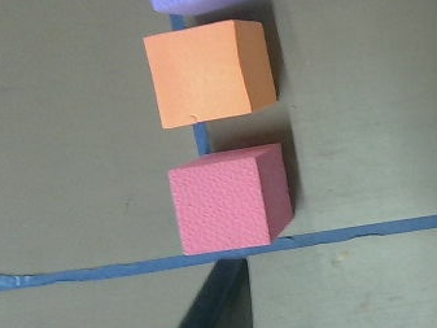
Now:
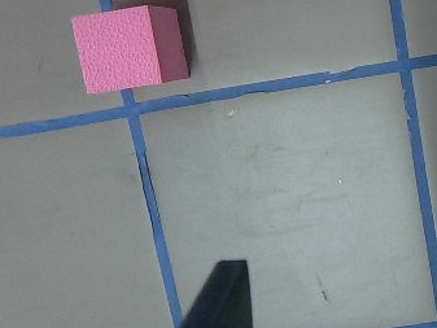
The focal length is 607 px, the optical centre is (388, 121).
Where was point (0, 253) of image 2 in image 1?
out of view
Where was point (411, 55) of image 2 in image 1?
out of view
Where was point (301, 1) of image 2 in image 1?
[423, 134]
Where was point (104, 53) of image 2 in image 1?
[205, 211]
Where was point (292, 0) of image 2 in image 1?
[413, 133]
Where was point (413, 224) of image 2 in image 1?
out of view
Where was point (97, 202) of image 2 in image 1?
out of view
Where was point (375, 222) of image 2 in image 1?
out of view
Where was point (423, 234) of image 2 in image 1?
out of view
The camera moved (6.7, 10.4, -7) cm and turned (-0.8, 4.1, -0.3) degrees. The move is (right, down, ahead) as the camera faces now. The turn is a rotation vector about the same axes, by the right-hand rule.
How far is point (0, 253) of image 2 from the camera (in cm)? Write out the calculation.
In image 1: out of view, so can't triangulate
Depth by eye ≈ 55.5 cm
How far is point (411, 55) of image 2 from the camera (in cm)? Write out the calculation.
In image 1: out of view, so can't triangulate
Depth by eye ≈ 51.5 cm
